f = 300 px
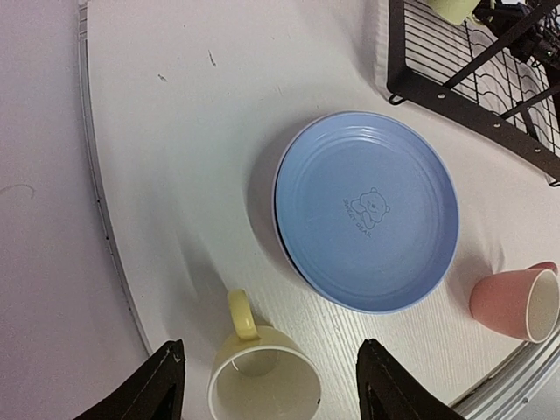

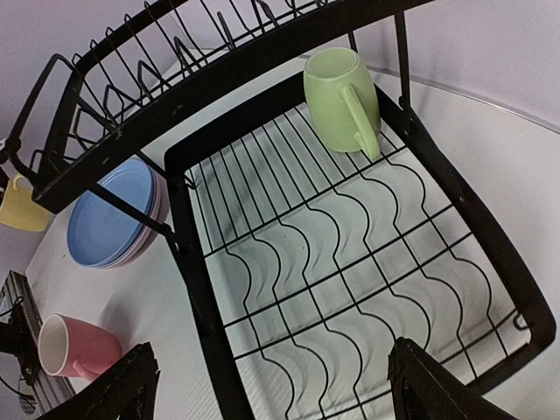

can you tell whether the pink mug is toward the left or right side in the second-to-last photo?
right

